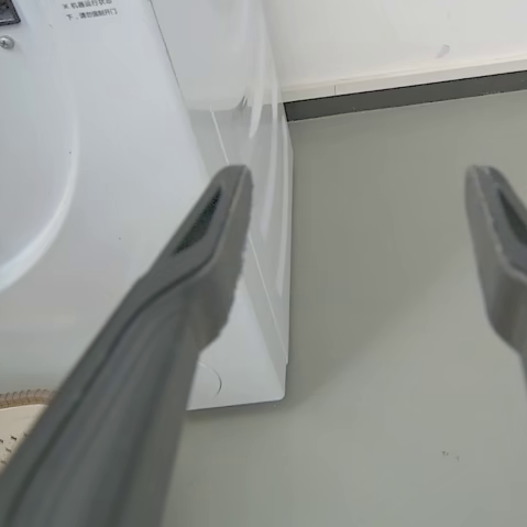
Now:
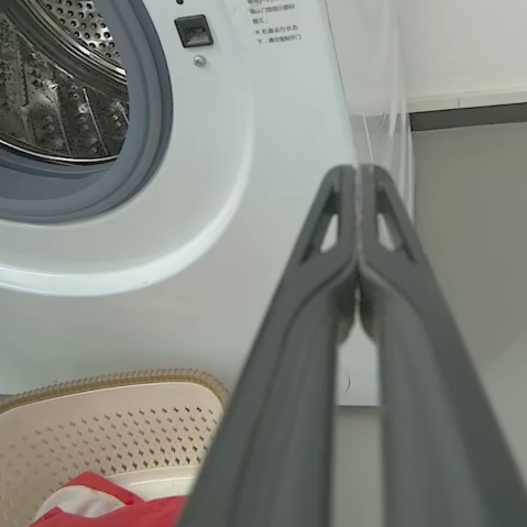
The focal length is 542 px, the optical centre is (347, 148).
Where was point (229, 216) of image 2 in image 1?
[62, 216]
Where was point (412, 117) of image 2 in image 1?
[287, 106]
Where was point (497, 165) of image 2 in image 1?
[374, 150]
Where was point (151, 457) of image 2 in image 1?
hidden
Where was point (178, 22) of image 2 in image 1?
out of view
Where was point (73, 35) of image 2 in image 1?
out of view
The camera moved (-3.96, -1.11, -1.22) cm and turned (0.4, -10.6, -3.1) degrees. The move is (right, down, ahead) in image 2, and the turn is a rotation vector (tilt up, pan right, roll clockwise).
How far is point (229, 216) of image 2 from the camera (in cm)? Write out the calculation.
Same point in image 1: (62, 216)
Lens distortion: small
Corrected for the turn = (62, 216) rotated by (-0.4, 10.6, 3.1) degrees = (177, 203)
Parallax in x = 177 − 229 = -52 px
Pixels from centre = 177 − 347 = -170 px
Depth = (focal length × move right − pixels from centre × move ahead) ÷ parallax = (542 × (-3.96) − (-170) × (-1.22)) ÷ (-52) = (-2146.32 − 207.4) ÷ (-52) = -2353.72 ÷ (-52) = 45.3 cm
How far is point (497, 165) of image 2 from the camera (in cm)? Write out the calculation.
Same point in image 1: (374, 150)
Lens distortion: small
Corrected for the turn = (374, 150) rotated by (-0.4, 10.6, 3.1) degrees = (476, 158)
Parallax in x = 476 − 497 = -21 px
Pixels from centre = 476 − 347 = 129 px
Depth = (focal length × move right − pixels from centre × move ahead) ÷ parallax = (542 × (-3.96) − 129 × (-1.22)) ÷ (-21) = (-2146.32 − (-157.38)) ÷ (-21) = -1988.94 ÷ (-21) = 94.7 cm
